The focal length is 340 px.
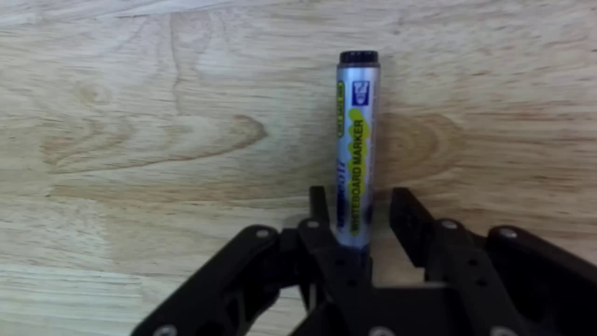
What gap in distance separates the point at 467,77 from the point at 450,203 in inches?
2.34

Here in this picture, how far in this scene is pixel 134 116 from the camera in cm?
19.2

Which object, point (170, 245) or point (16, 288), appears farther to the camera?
point (16, 288)

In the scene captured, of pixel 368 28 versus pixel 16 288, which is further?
pixel 16 288

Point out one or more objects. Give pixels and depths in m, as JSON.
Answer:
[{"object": "whiteboard marker", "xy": [356, 145], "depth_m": 0.148}]

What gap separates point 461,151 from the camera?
160 millimetres

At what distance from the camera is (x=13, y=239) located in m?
0.237

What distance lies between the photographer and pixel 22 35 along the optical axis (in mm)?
194

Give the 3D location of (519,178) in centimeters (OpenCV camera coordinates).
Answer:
(10.1, 0.4, 15.8)

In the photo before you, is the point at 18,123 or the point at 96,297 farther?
the point at 96,297

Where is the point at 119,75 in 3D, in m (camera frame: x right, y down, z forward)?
(-0.099, -0.052, 0.187)

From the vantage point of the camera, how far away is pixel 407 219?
0.151 m

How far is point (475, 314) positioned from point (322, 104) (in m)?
0.116

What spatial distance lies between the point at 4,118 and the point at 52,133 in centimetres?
3.4

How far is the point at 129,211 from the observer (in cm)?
20.9

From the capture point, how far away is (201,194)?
0.643ft

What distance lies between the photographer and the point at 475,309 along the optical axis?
0.077 meters

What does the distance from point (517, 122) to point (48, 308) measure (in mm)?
318
